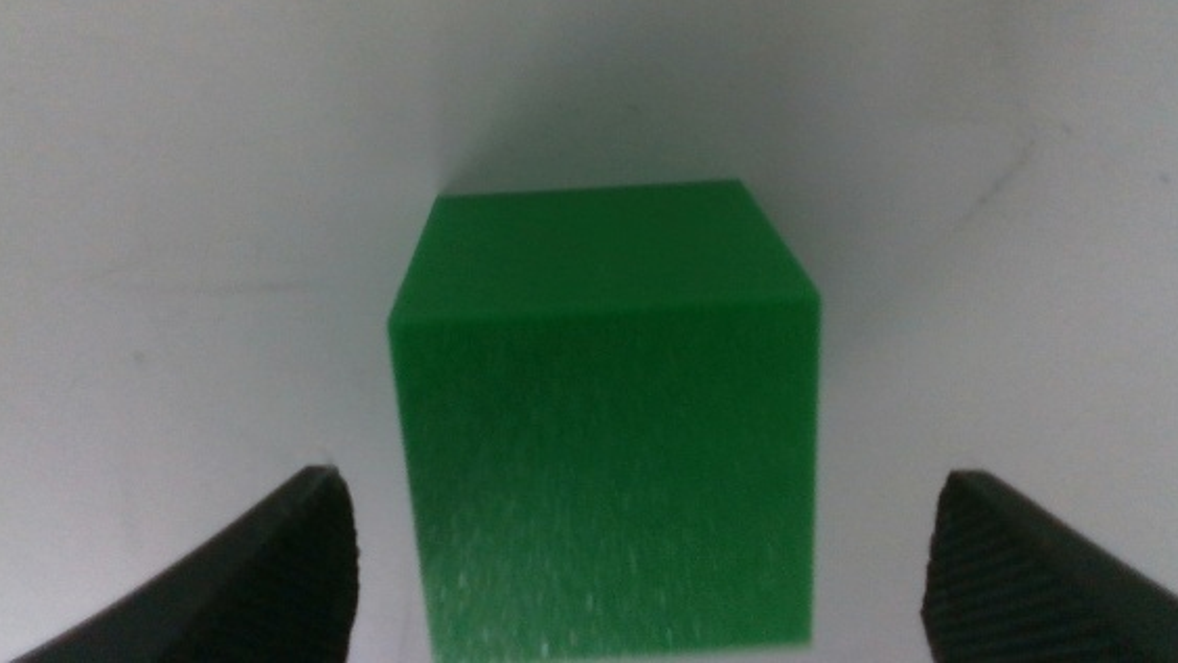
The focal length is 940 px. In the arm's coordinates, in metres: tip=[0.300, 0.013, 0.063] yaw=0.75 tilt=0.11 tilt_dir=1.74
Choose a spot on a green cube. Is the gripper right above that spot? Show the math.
Green cube: pixel (605, 413)
Spot straight below the gripper: (638, 546)
Offset right in the image ≈ -0.005 m
Offset up in the image ≈ 0.021 m
Image right, in the arm's axes = (cos(yaw), sin(yaw)) = (cos(0.75), sin(0.75)) = (0.732, 0.682)
Image up, in the arm's axes = (-sin(yaw), cos(yaw)) = (-0.682, 0.732)
Move = offset right * image right + offset up * image up = -0.005 * (0.732, 0.682) + 0.021 * (-0.682, 0.732) = (-0.018, 0.012) m
Target = tip + move = (0.300, 0.013) + (-0.018, 0.012) = (0.282, 0.025) m
Length of the move = sqrt((-0.018)^2 + 0.012^2) = 0.022 m
Lined up (within 0.02 m)? 0.022 >= 0.02, so no
